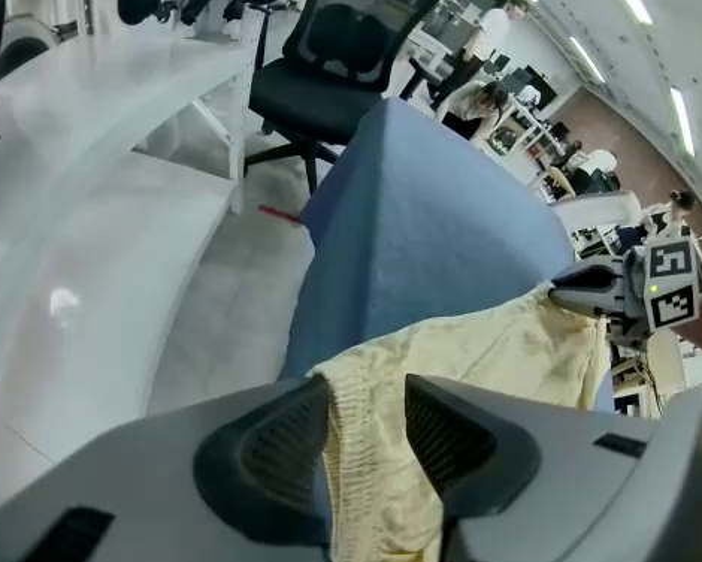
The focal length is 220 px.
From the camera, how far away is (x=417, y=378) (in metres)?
0.094

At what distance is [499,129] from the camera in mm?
2585

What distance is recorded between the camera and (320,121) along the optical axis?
60.9cm

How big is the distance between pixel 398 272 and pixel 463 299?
0.078 m

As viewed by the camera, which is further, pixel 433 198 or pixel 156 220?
pixel 156 220

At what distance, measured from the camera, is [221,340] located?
67.4 cm

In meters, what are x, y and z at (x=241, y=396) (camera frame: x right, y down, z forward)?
(-0.037, 0.039, 0.069)

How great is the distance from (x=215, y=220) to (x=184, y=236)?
10.9 centimetres

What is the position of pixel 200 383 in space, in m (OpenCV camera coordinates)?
(-0.463, 0.319, 0.603)

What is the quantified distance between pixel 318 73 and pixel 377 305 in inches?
42.18

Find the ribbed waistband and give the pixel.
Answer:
[374,464]

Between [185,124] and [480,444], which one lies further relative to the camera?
[185,124]

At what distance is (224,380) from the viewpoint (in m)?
0.635

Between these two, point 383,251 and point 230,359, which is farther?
point 230,359

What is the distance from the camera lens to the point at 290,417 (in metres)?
0.070

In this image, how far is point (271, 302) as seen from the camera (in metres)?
0.783

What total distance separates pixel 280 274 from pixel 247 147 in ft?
2.392

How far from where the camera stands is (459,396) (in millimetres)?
70
